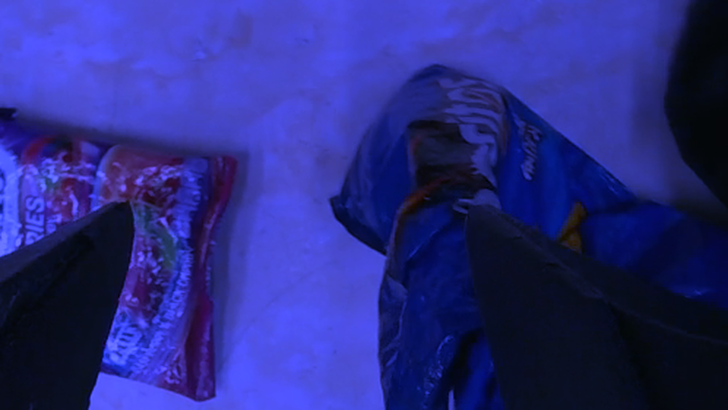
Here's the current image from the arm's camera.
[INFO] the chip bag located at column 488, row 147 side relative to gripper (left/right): right
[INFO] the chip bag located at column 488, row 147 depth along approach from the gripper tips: 1.5 inches
